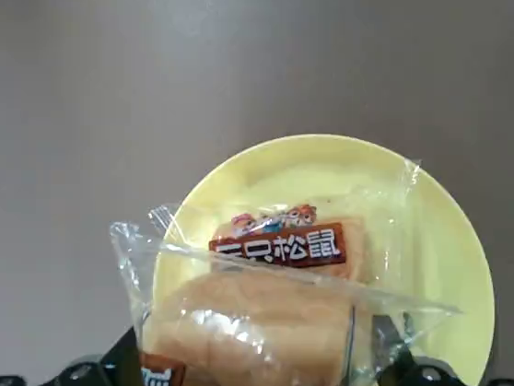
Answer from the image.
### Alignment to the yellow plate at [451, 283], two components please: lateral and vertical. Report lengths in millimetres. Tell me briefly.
97 millimeters to the right and 3 millimeters up, roughly.

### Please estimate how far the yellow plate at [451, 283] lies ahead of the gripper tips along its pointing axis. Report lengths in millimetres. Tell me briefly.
Still 40 millimeters.

